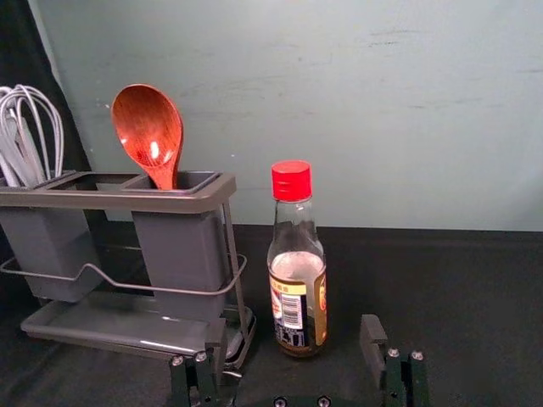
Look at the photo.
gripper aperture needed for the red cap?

0.03 meters

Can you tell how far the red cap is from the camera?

0.23 meters

